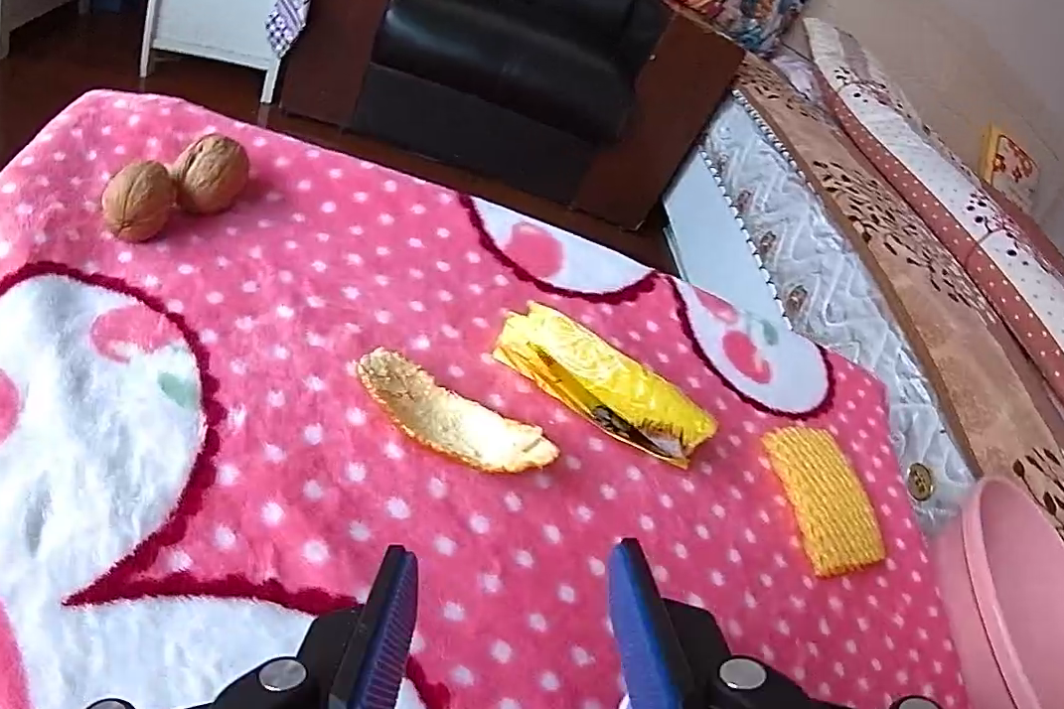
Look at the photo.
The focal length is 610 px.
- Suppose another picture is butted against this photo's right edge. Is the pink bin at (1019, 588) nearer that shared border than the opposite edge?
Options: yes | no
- yes
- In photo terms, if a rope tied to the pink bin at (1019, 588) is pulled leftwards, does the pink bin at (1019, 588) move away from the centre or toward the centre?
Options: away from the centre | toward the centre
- toward the centre
